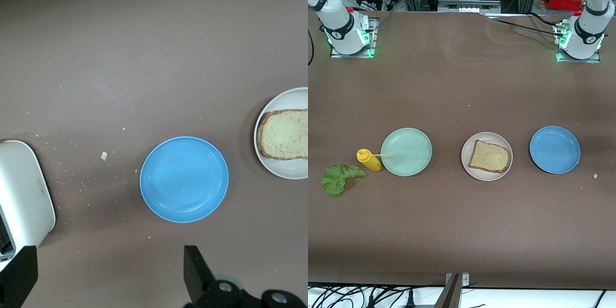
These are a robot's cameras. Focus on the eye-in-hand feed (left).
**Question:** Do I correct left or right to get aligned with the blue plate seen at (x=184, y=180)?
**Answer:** right

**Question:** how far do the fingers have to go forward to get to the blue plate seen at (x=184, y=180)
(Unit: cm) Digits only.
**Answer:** 41.0

